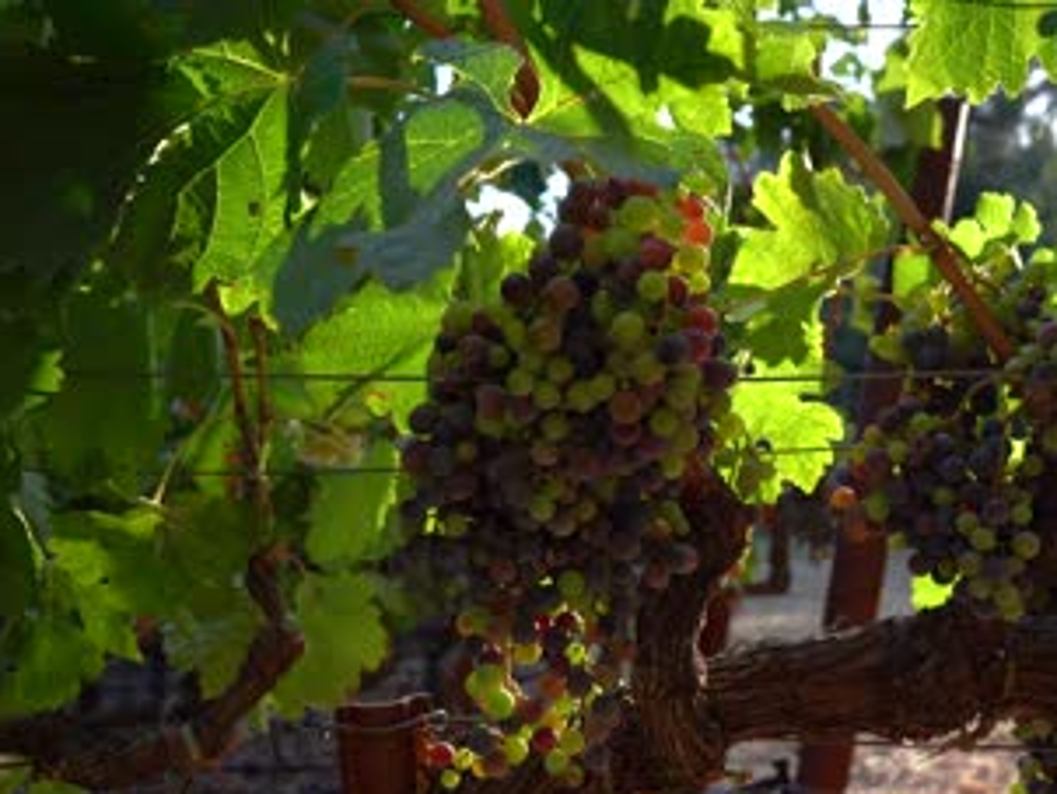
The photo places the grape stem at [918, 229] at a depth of 112.2 centimeters.
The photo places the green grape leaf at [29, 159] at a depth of 103.1 centimeters.
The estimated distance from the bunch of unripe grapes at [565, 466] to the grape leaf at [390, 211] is 12.7 centimeters.
